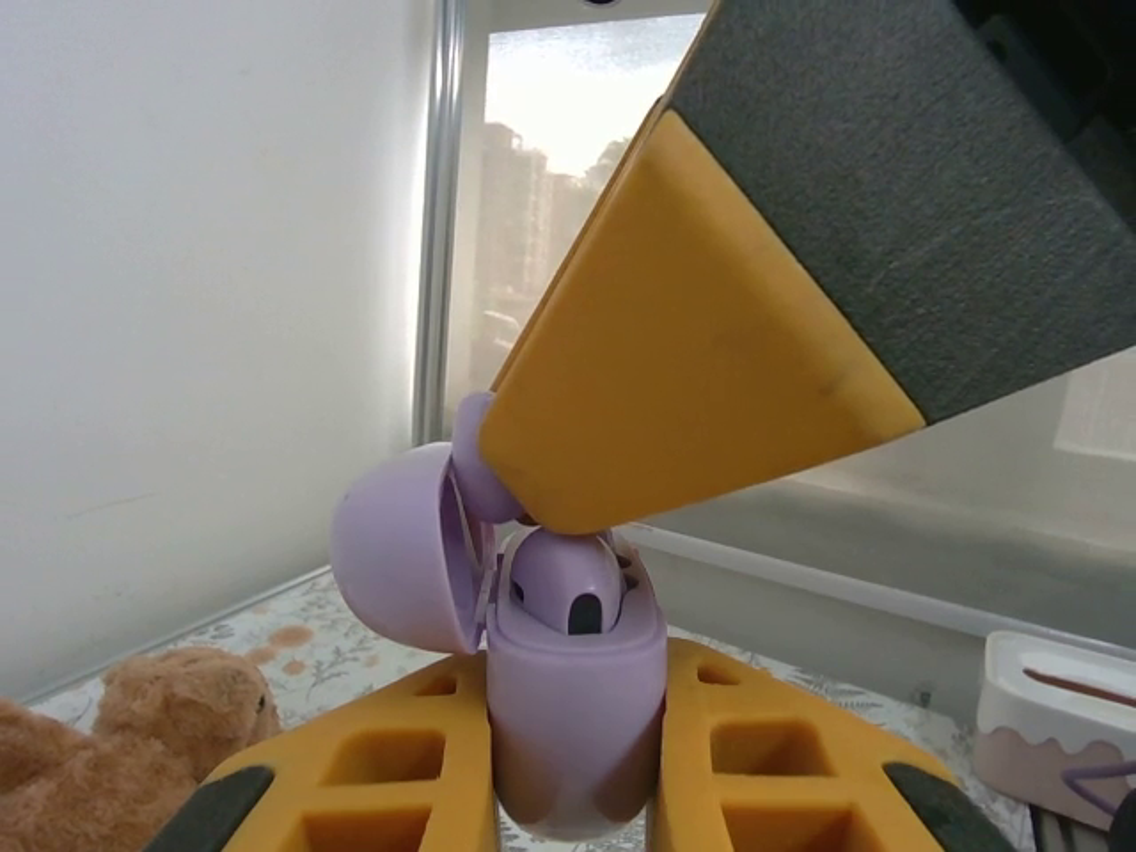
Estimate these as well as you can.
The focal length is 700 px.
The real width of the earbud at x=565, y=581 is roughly 1.3 centimetres.
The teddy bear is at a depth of 42.8 centimetres.
